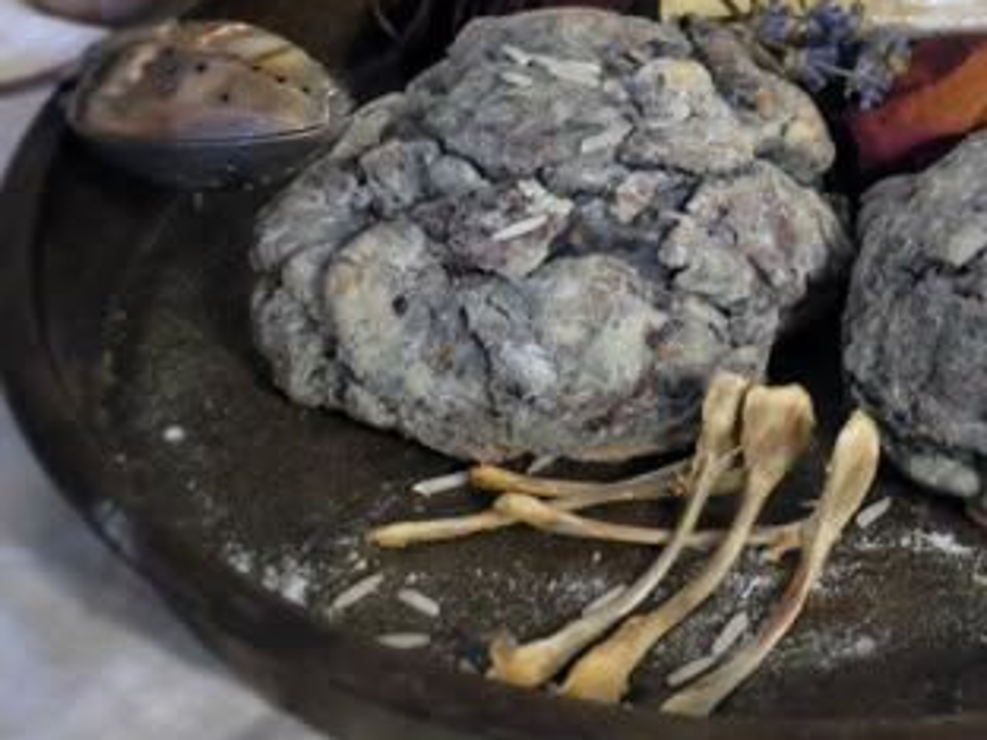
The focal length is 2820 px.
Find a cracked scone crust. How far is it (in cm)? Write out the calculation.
Location: (552, 238)
Opposite edges: (254, 333), (830, 150)
Size in pixels = sqrt((830 - 254)**2 + (333 - 150)**2) = 604 px
Physical size ~ 8.5 cm
Distance = focal length * physical size / size in pixels = 2820 * 8.5 / 604 = 39.7 cm
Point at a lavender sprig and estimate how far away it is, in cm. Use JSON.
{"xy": [817, 39], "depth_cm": 44.1}
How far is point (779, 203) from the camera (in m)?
0.405
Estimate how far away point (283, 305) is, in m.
0.396
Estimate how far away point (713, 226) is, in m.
0.398
